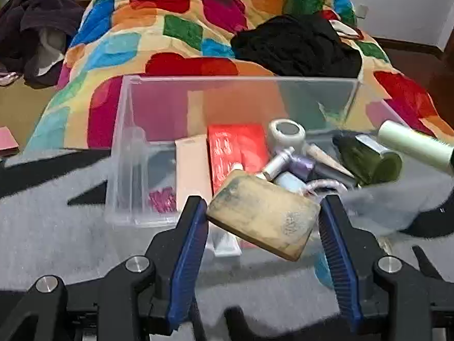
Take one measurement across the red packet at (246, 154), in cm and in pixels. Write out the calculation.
Physical size ≈ 5.5 cm
Edge pixels: (209, 159), (269, 152)
Size in the image = √((269 - 209)² + (159 - 152)²) = 60 px
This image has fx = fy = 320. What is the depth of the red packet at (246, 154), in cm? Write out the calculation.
Depth = focal length · physical size / size in the image = 320 · 5.5 / 60 = 29.3 cm
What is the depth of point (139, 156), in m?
0.285
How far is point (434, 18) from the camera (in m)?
2.158
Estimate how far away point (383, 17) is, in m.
2.069
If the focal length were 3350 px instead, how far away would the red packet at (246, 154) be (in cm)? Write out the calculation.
Depth = focal length · physical size / size in the image = 3350 · 5.5 / 60 = 307.1 cm
